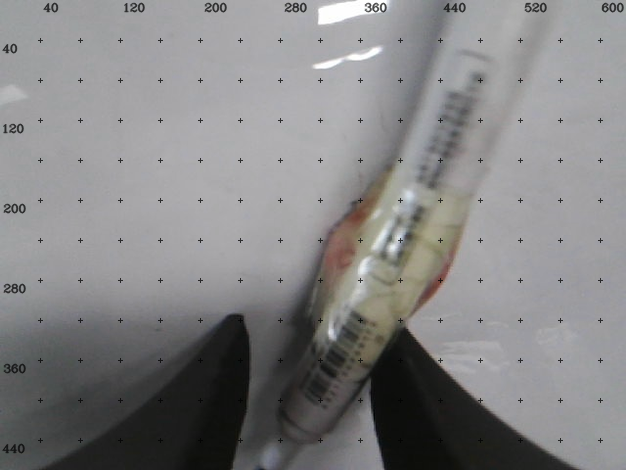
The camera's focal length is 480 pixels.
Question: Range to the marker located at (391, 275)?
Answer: around 0.088 meters

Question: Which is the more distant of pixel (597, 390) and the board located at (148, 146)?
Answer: pixel (597, 390)

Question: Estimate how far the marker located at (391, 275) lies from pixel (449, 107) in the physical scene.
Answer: around 0.031 meters

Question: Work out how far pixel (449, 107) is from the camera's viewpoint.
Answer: around 0.084 meters

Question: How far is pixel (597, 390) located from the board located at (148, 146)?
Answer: around 0.134 meters

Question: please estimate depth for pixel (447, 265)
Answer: around 0.101 meters

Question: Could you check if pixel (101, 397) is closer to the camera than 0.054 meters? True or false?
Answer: false

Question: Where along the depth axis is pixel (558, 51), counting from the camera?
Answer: around 0.096 meters

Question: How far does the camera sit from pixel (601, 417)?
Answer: around 0.141 meters

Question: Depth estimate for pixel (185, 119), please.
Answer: around 0.093 meters

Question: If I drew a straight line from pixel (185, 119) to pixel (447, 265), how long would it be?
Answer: around 0.061 meters

